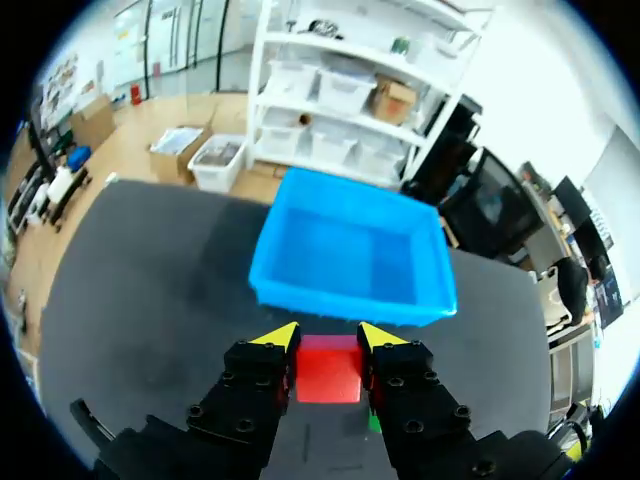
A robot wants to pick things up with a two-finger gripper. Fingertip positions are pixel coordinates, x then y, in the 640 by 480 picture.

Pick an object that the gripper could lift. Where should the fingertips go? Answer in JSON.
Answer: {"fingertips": [[357, 334], [359, 291]]}

